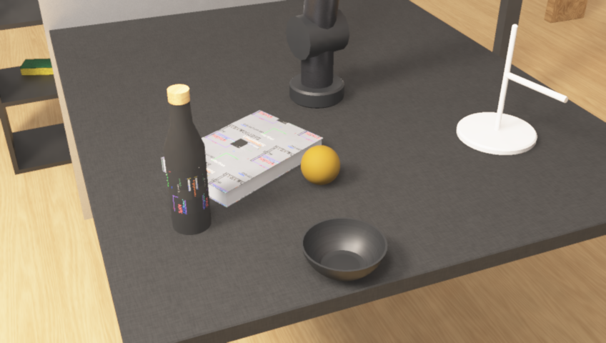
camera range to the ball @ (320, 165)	113 centimeters
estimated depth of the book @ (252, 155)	120 centimeters
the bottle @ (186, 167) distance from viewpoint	99 centimeters
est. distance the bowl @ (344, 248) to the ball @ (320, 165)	17 centimeters
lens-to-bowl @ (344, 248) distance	101 centimeters
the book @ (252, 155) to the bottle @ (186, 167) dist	22 centimeters
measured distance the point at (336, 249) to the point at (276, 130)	33 centimeters
